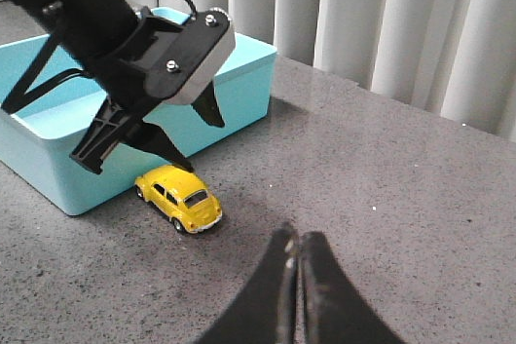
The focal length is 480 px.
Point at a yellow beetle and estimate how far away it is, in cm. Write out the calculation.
Location: (176, 191)
Endpoints: (165, 213), (197, 177)
Apparent size = sqrt((197 - 165)**2 + (213 - 177)**2) = 48 px
True size ~ 4.7 cm
Distance = focal length * true size / apparent size = 480 * 4.7 / 48 = 47.0 cm
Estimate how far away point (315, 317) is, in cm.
7.5
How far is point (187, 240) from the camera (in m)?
0.47
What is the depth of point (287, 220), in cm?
49.8
